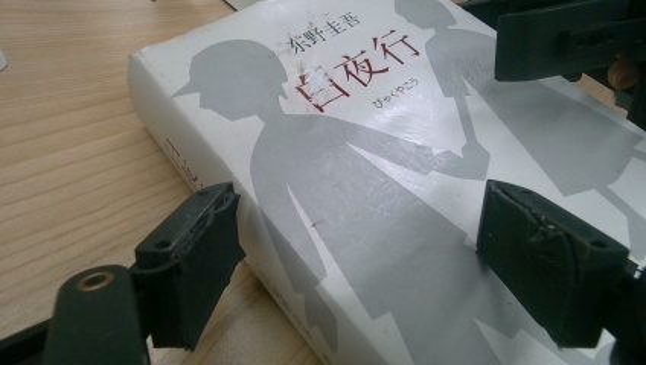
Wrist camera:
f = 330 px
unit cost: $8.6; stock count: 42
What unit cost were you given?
$8.6
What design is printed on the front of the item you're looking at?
It has grey silhouettes of two figures holding hands.
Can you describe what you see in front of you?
A thick white paperback book lies on a light wooden surface, with grey silhouettes of two people holding hands and East Asian text on its cover. Black gripper jaws show on the left and right near the bottom of the view, and another dark mechanical part is at the upper right.
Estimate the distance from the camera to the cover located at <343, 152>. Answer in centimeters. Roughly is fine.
11
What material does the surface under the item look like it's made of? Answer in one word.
Wood
